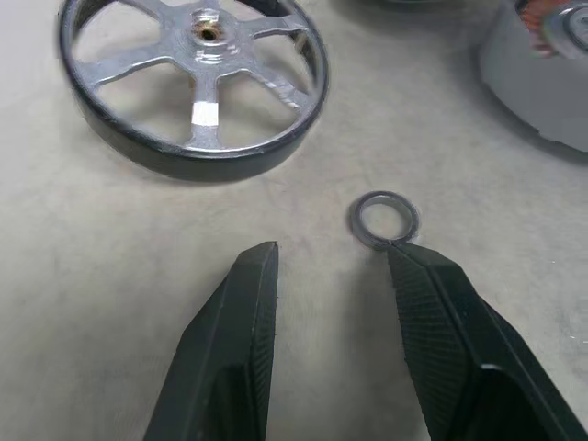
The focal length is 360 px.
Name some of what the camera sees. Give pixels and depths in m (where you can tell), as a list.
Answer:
- motor housing (538,63): 0.115 m
- small ring (384,218)

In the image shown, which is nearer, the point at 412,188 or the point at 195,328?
the point at 195,328

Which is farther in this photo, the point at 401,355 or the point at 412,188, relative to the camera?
the point at 412,188

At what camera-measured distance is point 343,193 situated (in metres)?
0.114

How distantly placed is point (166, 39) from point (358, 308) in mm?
89

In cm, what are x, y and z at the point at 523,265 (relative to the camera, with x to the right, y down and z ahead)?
(6.8, 1.3, 10.6)

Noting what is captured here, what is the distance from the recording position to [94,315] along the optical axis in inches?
3.73

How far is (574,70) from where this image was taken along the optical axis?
108 millimetres

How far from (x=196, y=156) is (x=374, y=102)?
0.240 feet

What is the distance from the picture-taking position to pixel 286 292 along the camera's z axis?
0.097m

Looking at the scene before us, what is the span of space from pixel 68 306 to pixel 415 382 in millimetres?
100

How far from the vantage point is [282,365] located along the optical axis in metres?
0.094

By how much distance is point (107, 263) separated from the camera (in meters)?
0.106

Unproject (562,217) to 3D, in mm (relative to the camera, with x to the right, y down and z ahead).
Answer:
(87, -2, 116)

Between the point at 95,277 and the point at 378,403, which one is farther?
the point at 95,277

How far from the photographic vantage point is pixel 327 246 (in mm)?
104

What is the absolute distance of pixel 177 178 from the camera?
0.106 meters

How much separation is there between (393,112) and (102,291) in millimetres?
112
